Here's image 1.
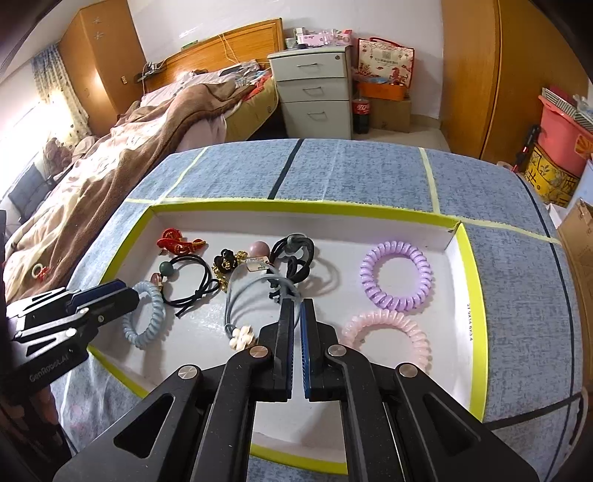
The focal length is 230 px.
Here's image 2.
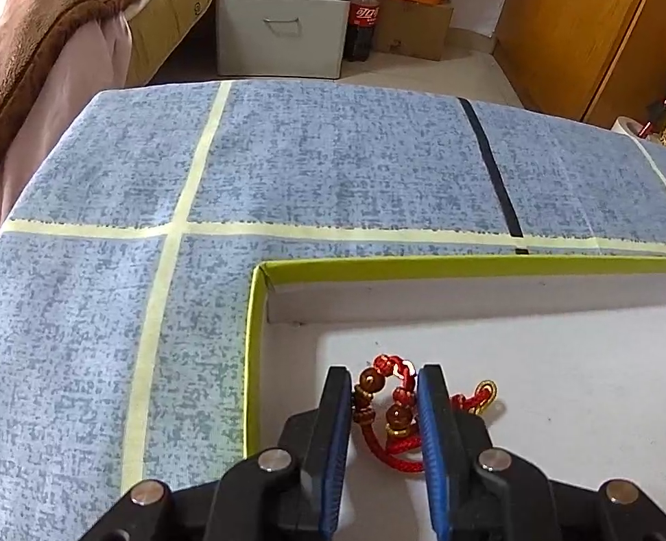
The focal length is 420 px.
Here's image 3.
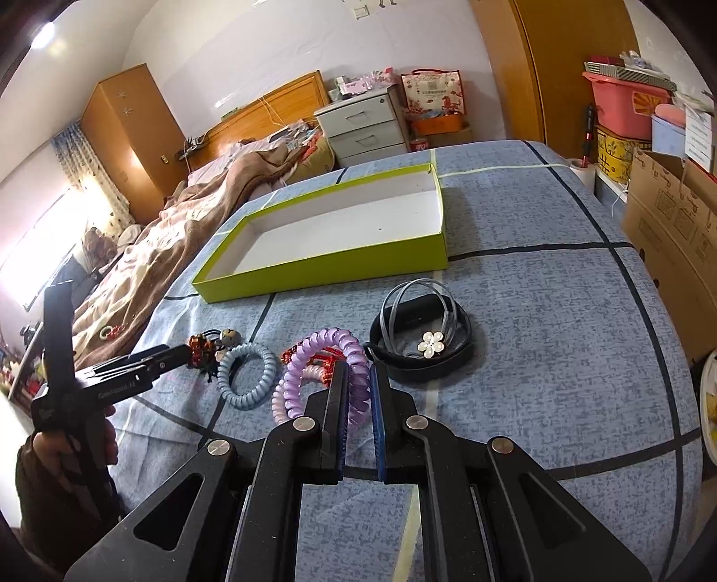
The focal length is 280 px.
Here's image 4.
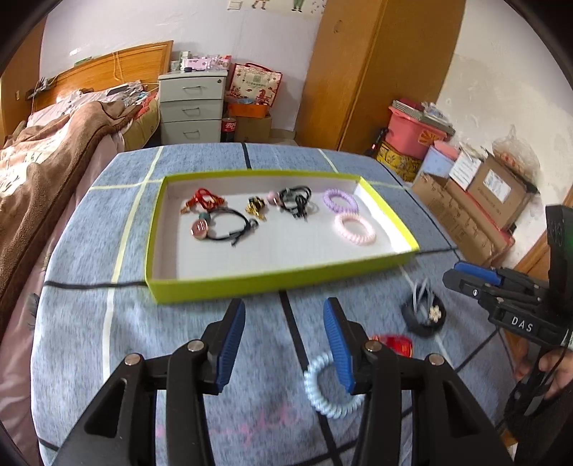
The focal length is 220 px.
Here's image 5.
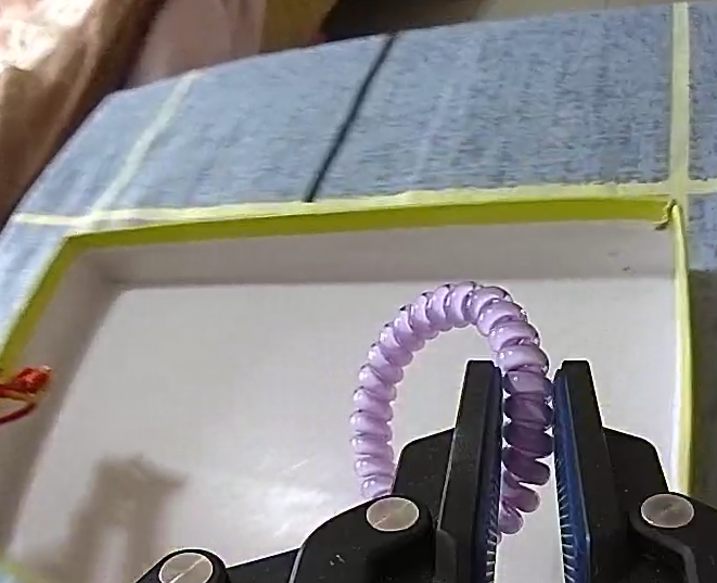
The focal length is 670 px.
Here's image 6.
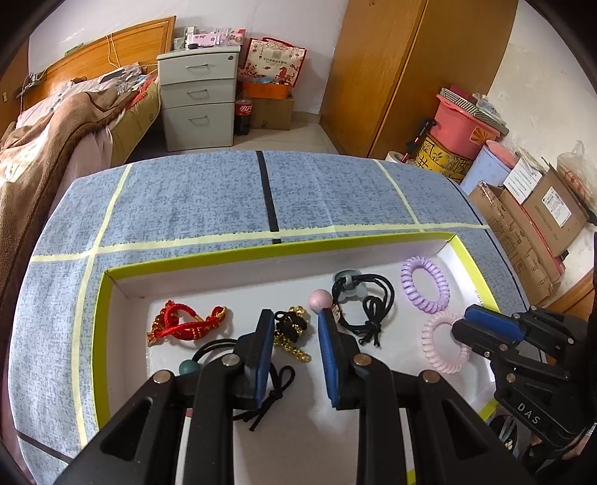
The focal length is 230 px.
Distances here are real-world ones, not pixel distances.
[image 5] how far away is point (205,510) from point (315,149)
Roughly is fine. About 17 centimeters, straight-line.
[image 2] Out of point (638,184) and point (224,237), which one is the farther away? Point (638,184), by depth.
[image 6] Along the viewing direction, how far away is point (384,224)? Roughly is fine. About 21 centimeters from the camera.
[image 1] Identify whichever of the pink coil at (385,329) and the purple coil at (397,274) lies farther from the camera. I'd go with the purple coil.
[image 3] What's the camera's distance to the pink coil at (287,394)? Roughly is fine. Looks like 13 centimeters.
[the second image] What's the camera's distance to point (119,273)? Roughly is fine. The camera is 16 centimeters from point (119,273).
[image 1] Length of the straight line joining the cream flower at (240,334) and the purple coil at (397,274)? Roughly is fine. Roughly 11 centimeters in a straight line.
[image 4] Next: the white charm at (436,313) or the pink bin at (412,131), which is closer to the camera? The white charm is closest.
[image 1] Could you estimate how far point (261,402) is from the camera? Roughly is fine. Depth: 11 centimeters.
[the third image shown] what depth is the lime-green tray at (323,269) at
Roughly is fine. Depth: 22 centimeters.
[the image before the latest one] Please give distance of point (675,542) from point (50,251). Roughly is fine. Around 38 centimeters, point to point.
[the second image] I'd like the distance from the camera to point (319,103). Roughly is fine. Around 24 centimeters.
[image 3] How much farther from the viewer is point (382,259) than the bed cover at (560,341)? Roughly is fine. Something like 8 centimeters.
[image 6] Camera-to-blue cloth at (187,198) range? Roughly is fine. Maybe 18 centimeters.
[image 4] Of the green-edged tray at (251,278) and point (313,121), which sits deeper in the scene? That's point (313,121).
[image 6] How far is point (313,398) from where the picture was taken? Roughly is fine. Around 11 centimeters.
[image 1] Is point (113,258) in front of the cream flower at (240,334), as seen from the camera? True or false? false
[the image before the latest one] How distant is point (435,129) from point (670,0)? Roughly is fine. Straight line: 106 centimeters.
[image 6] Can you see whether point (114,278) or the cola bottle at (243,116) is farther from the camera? The cola bottle at (243,116) is further.
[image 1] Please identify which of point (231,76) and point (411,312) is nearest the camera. Looks like point (411,312).
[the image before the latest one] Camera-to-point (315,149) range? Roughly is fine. About 31 centimeters from the camera.
